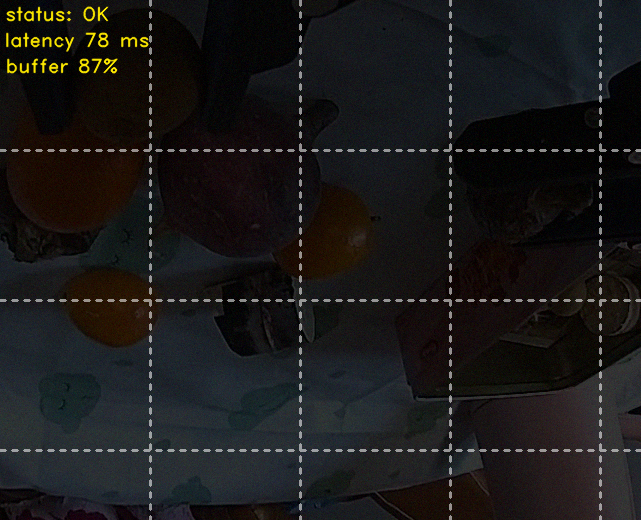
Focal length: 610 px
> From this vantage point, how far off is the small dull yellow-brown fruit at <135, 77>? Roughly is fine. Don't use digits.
Ten centimetres
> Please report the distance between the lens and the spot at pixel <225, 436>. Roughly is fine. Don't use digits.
Forty-six centimetres
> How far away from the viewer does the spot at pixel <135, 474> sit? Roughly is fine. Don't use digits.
Forty-three centimetres
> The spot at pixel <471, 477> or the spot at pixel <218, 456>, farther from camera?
The spot at pixel <471, 477>
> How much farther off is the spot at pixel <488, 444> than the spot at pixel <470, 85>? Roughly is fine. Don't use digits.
Thirty-two centimetres
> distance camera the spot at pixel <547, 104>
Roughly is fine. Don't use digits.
Twenty-two centimetres
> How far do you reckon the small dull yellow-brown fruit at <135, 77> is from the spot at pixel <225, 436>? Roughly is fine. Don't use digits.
Forty centimetres
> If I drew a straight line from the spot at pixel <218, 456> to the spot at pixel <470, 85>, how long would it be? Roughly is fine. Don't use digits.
Thirty-six centimetres
